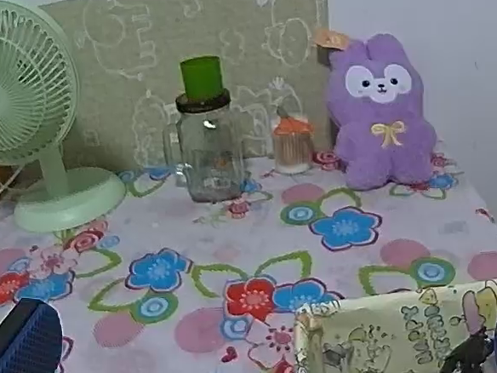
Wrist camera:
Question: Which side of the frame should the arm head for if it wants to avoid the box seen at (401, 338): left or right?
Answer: Left

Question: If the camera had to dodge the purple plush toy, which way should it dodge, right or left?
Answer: Left

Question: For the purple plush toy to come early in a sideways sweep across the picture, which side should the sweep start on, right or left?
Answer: Right

